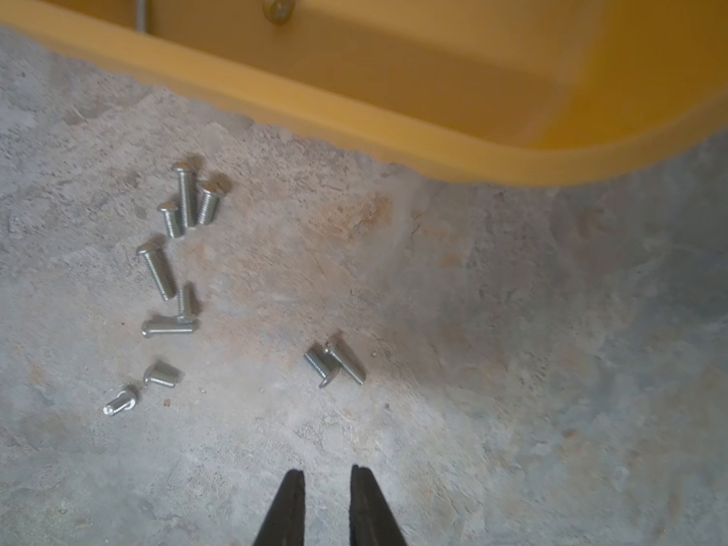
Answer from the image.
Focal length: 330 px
The camera is separated from point x=355, y=284 by 137 millimetres.
The depth of point x=406, y=11 is 127 millimetres.
Point x=601, y=251 has a depth from the camera of 136 millimetres.
From point x=355, y=284 to point x=406, y=11 it is 95 millimetres.
Point x=173, y=147 lies at roughly 133 millimetres from the camera.
